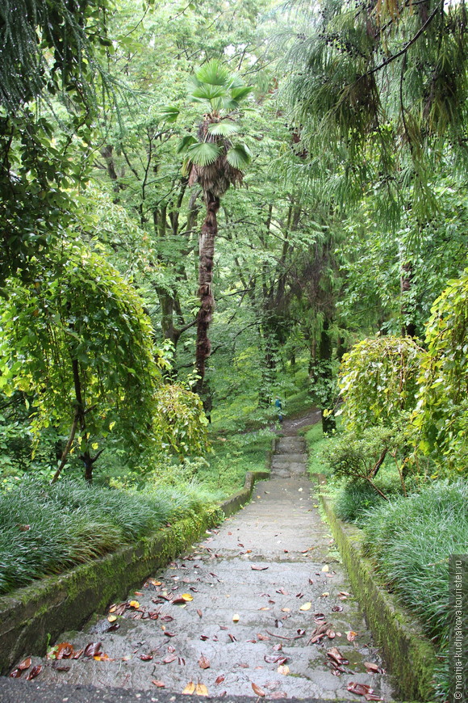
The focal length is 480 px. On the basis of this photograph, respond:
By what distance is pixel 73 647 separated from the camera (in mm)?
2682

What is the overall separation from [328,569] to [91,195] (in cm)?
645

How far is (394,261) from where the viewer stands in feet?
33.8

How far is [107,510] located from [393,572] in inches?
94.4

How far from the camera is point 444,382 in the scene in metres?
2.91

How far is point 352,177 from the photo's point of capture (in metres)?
3.46

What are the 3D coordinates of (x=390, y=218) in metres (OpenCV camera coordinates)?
(1.17, -1.00, 3.57)

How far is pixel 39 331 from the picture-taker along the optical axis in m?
4.01

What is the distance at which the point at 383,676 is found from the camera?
239 cm

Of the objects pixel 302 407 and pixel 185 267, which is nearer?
pixel 185 267

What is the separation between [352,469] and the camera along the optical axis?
18.3 feet

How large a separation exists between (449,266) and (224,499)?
5.68 metres

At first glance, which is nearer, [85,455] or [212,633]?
[212,633]

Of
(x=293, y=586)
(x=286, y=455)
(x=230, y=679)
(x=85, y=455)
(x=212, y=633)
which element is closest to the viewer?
(x=230, y=679)

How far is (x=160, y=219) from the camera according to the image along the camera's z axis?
49.3ft

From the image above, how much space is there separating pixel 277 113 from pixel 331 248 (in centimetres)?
469

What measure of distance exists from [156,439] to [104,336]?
3.94 feet

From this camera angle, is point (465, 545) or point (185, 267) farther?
point (185, 267)

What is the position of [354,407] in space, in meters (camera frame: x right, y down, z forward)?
(1.44, 0.67, 5.67)

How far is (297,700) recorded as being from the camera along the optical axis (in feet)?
6.24

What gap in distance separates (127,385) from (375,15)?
3253 millimetres

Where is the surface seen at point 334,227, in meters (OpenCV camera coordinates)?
(3.32, -4.09, 15.71)

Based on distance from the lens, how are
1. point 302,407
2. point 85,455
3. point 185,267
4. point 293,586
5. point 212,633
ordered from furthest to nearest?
1. point 302,407
2. point 185,267
3. point 85,455
4. point 293,586
5. point 212,633
